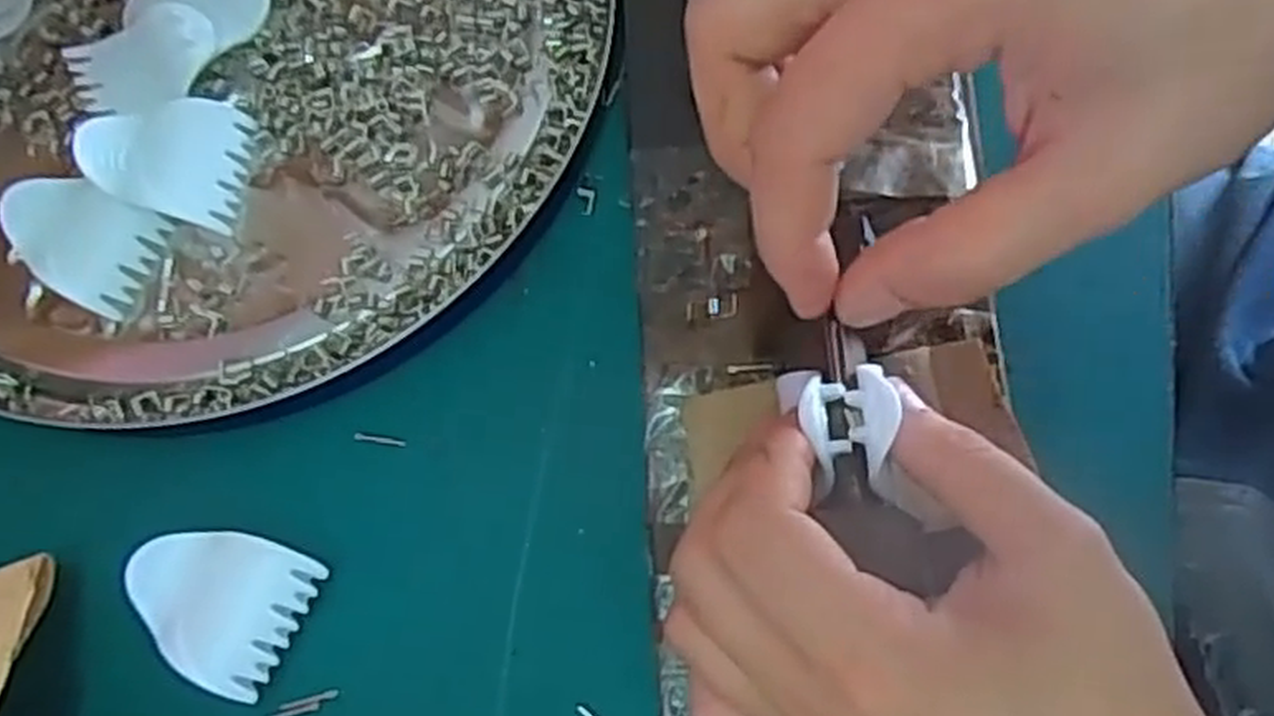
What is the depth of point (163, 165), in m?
0.299
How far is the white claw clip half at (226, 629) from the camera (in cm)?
27.7
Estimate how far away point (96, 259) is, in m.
0.301
